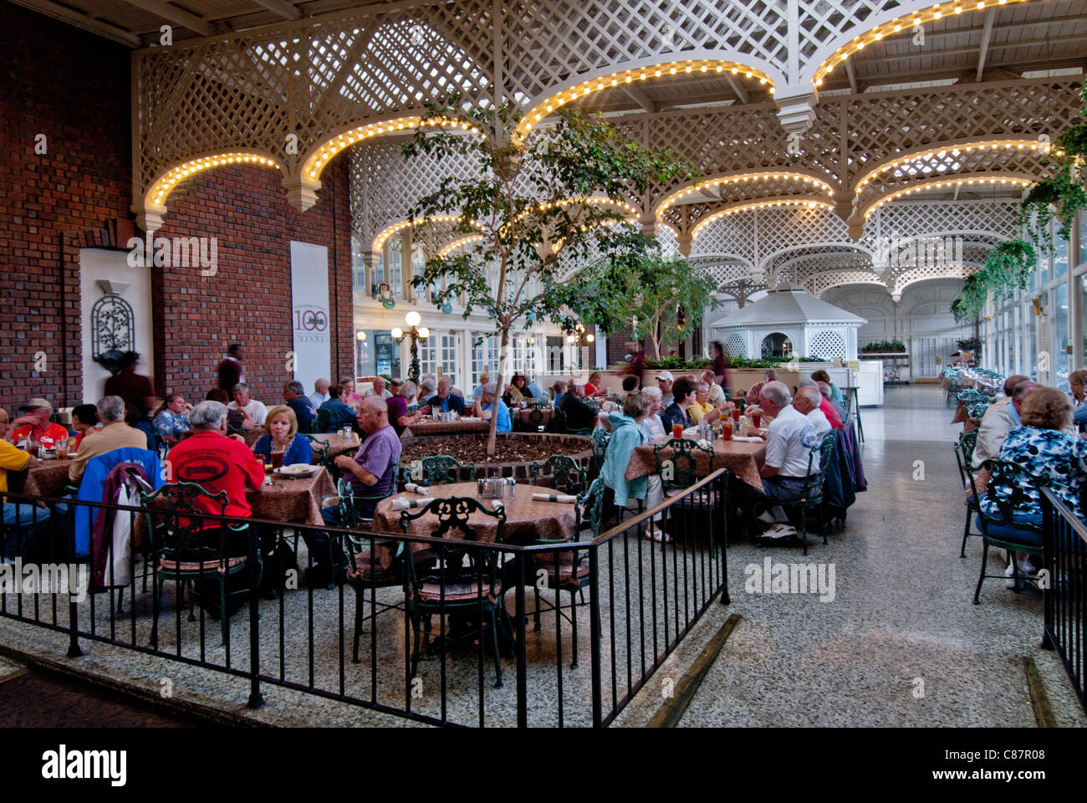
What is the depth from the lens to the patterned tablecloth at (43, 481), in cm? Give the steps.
Opposite edges: (21, 475), (69, 475)
Real size across the line of sight ≈ 35.0 cm
Size in pixels = 69 - 21 = 48 px
Focal length ≈ 710 px
Depth = focal length × real size / size in pixels = 710 × 35.0 / 48 = 517.7 cm
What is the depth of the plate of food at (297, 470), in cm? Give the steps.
Opposite edges: (276, 472), (323, 468)
Real size across the line of sight ≈ 33.6 cm
Size in pixels = √((323 - 276)² + (472 - 468)²) = 47 px
Depth = focal length × real size / size in pixels = 710 × 33.6 / 47 = 507.6 cm
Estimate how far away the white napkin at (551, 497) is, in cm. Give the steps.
Opposite edges: (532, 494), (577, 498)
Real size across the line of sight ≈ 25.5 cm
Size in pixels = √((577 - 532)² + (498 - 494)²) = 45 px
Depth = focal length × real size / size in pixels = 710 × 25.5 / 45 = 402.3 cm
